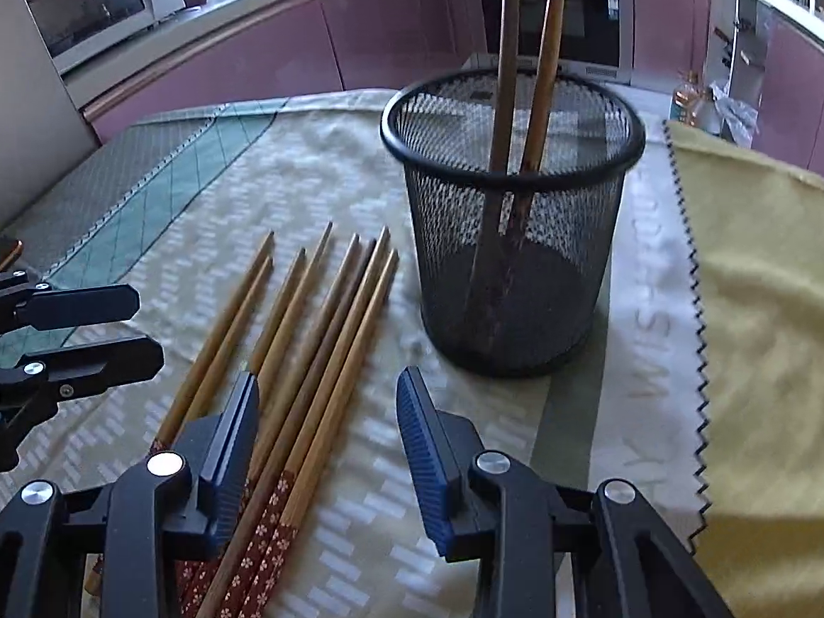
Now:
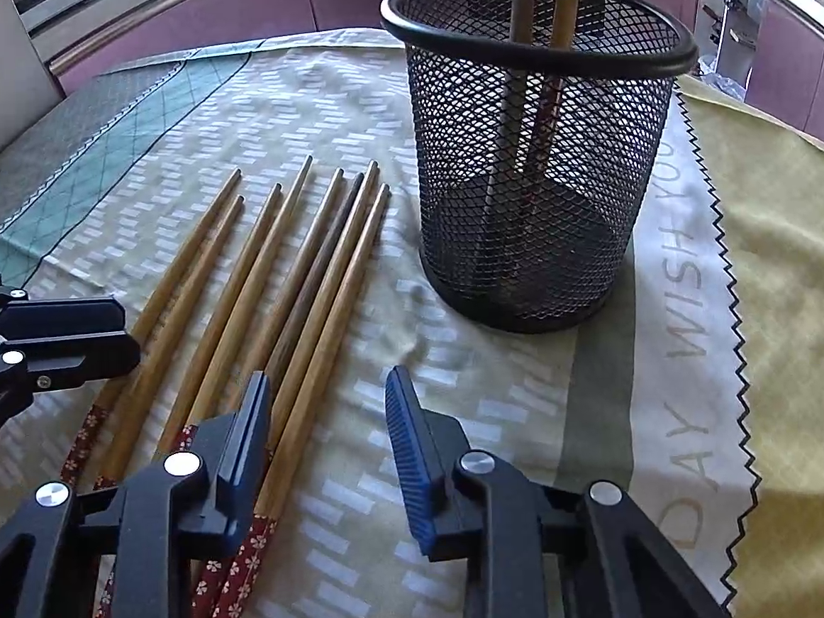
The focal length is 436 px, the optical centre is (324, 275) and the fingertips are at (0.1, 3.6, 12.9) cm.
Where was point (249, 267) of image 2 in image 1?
[278, 322]
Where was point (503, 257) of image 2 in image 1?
[486, 316]
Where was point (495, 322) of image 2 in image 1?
[480, 370]
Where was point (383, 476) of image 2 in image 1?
[384, 494]
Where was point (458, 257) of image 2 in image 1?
[450, 316]
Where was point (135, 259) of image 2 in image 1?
[178, 311]
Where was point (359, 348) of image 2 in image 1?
[368, 392]
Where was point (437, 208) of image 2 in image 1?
[432, 275]
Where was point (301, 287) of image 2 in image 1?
[321, 340]
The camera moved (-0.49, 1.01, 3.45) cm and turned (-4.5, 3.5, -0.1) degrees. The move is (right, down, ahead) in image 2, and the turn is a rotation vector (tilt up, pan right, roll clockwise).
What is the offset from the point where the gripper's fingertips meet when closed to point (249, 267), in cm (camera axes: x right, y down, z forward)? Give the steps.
Match in image 1: (278, 322)
Lens distortion: small
Corrected for the turn = (278, 322) rotated by (4.5, -3.5, 0.1) degrees = (251, 288)
Parallax in y = 288 - 267 = 21 px
Pixels from centre = 288 - 275 = 13 px
Depth = (focal length × move down - pixels from centre × move ahead) / parallax = (436 × 1.01 - 13 × 3.45) / 21 = (440.36 - 44.85) / 21 = 395.51 / 21 = 18.8 cm
Right of the camera = (x - centre x) × depth / focal length = (249 - 324) × 18.8 / 436 = -3.2 cm
Down from the camera = (y - centre y) × depth / focal length = (267 - 275) × 18.8 / 436 = -0.3 cm
From the fingertips = (right, down, depth) - fingertips = (-3.2, -0.3, 18.8) - (0.1, 3.6, 12.9) = (-3.3, -3.9, 5.9) cm
Would the fingertips close on that exact spot? no
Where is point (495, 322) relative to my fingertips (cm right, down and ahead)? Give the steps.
Match in image 1: (480, 370)
Lens distortion: small
Corrected for the turn = (480, 370) rotated by (4.5, -3.5, 0.1) degrees = (449, 333)
Parallax in x = 449 - 495 = -46 px
Pixels from centre = 449 - 324 = 125 px
Depth = (focal length × move right - pixels from centre × move ahead) / parallax = (436 × (-0.49) - 125 × 3.45) / (-46) = (-213.64 - 431.25) / (-46) = -644.89 / (-46) = 14.0 cm
Right of the camera ≈ 5.8 cm
Down from the camera ≈ 1.6 cm
From the fingertips = (right, down, depth) - fingertips = (5.8, 1.6, 14.0) - (0.1, 3.6, 12.9) = (5.7, -2.0, 1.1) cm
Would the fingertips close on that exact spot? no
